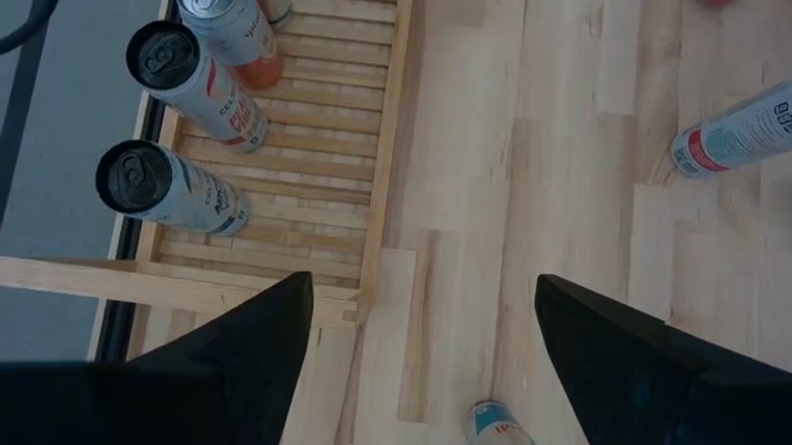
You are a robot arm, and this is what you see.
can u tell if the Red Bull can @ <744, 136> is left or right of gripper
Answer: Right!
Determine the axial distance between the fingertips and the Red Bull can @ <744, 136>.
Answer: Estimated 265 mm.
